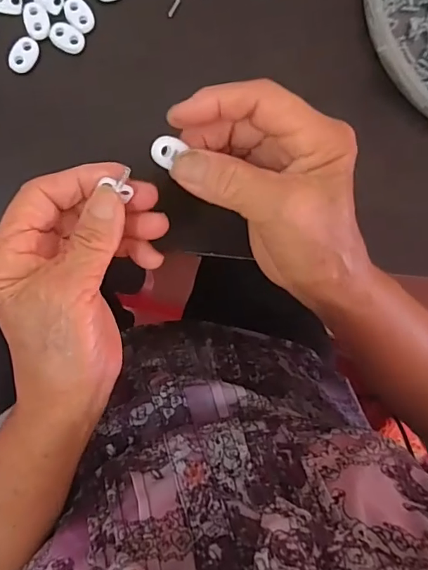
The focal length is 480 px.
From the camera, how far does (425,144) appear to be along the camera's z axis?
0.347 m

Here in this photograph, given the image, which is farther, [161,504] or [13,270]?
[161,504]

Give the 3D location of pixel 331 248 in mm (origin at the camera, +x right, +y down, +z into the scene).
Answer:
(55, -17, 237)

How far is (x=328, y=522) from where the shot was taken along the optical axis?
25.2cm

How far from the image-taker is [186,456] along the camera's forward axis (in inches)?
11.63

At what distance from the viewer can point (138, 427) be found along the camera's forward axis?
0.333 meters

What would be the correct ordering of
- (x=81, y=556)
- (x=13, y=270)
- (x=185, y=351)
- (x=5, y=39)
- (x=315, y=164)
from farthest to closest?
(x=185, y=351)
(x=5, y=39)
(x=81, y=556)
(x=315, y=164)
(x=13, y=270)

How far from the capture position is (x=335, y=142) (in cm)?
23.3

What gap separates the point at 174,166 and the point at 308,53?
0.524 feet

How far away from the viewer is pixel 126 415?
1.097ft

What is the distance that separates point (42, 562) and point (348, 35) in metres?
0.376

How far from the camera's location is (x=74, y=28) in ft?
0.964

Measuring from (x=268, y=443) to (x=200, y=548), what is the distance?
0.072m

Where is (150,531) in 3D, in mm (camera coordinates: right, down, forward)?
(-35, 133, 262)

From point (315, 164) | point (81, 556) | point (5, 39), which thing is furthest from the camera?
point (5, 39)

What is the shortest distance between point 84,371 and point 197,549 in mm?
114

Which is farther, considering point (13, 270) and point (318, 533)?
point (318, 533)

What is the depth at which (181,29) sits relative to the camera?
1.027 feet

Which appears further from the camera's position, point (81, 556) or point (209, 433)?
point (209, 433)

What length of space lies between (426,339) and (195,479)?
15.8 centimetres

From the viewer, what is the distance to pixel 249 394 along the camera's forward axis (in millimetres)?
344

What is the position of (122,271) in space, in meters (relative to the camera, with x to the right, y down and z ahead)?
(-0.166, -0.025, 0.855)

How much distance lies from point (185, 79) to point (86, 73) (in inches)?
2.58
